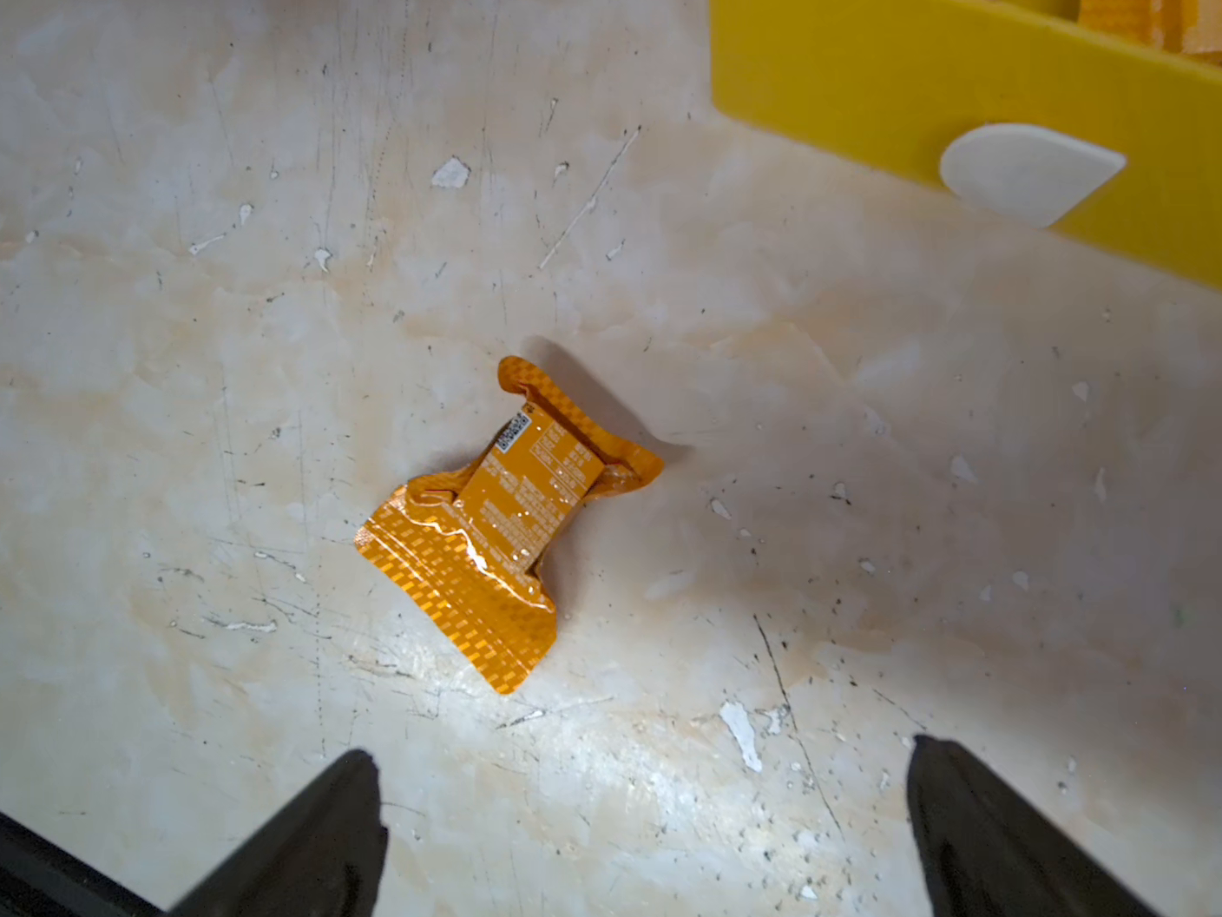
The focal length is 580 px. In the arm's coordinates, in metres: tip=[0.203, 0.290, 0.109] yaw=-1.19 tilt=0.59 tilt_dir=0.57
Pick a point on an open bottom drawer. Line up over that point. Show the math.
Open bottom drawer: at (1187, 214)
Where the gripper would land: (688, 648)
Offset right in the image ≈ 0.139 m
Offset up in the image ≈ 0.118 m
Image right, in the arm's axes = (cos(yaw), sin(yaw)) = (cos(-1.19), sin(-1.19)) = (0.372, -0.928)
Image up, in the arm's axes = (-sin(yaw), cos(yaw)) = (0.928, 0.372)
Move = offset right * image right + offset up * image up = 0.139 * (0.372, -0.928) + 0.118 * (0.928, 0.372) = (0.161, -0.085) m
Target = tip + move = (0.203, 0.290) + (0.161, -0.085) = (0.364, 0.205) m
Distance to move = sqrt(0.161^2 + (-0.085)^2) = 0.182 m
Lined up already (within 0.02 m)? 0.182 >= 0.02, so no
